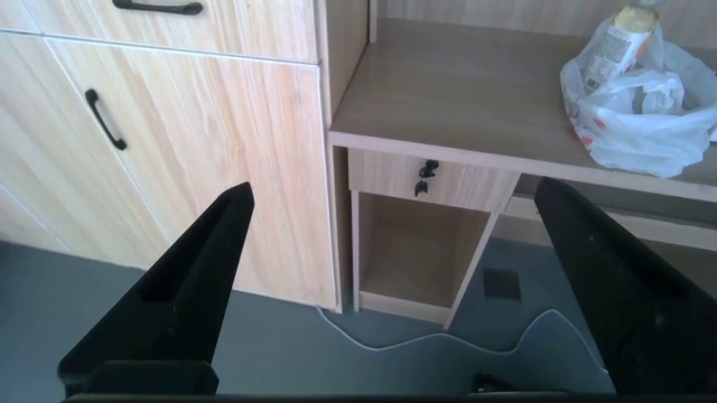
Which is nearer in depth, pixel (45, 308) or pixel (676, 65)? Tell me briefly. In the depth comparison of pixel (45, 308) and pixel (676, 65), the closer one is pixel (676, 65).
the depth at pixel (412, 151)? Round it. Tell me briefly. Relative to the camera, pixel (412, 151) sits at a depth of 56 centimetres.
So how much further back is pixel (271, 372) than pixel (96, 92), then? Round it. Tell me briefly. Pixel (271, 372) is more remote from the camera than pixel (96, 92) by 34 centimetres.
